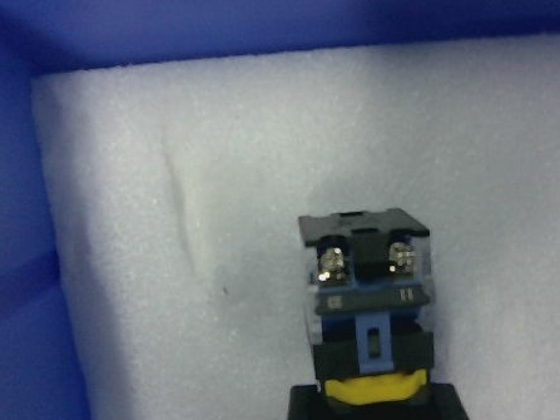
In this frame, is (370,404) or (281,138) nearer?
(370,404)

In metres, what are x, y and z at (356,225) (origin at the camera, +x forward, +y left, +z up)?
(0.152, -0.020, -0.004)

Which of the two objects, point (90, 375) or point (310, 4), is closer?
point (310, 4)

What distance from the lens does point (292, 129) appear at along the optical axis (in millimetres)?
172

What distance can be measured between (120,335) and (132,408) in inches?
0.94

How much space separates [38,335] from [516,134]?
15.1 cm

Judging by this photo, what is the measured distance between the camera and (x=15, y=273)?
0.533 ft

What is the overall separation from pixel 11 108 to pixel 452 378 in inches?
6.01

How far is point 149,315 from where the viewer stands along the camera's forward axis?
0.182 metres

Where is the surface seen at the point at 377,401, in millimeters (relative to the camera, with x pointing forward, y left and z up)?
(141, -24, -47)

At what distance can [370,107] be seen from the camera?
6.71 inches

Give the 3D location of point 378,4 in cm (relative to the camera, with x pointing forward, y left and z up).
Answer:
(15.3, -2.6, 5.4)

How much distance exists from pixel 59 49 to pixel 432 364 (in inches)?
5.16

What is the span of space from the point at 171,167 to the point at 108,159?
0.018 m

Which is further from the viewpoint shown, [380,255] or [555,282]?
[555,282]

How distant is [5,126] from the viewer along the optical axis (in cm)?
16.2

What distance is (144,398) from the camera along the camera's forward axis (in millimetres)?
185

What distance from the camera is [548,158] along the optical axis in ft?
0.555

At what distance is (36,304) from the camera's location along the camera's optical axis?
0.172m

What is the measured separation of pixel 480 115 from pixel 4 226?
0.136 metres

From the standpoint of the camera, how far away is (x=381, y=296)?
13.7cm
